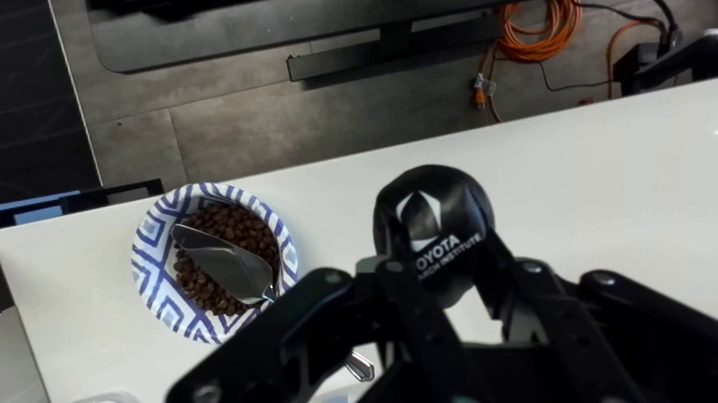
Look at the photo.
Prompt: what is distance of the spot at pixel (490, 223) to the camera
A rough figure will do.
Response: About 16 cm

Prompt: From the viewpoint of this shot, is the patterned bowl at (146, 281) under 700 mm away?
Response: Yes

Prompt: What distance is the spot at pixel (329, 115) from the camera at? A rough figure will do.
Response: About 124 cm

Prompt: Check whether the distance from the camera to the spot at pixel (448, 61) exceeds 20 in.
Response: Yes

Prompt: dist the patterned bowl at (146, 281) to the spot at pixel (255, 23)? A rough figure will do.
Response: About 25 cm

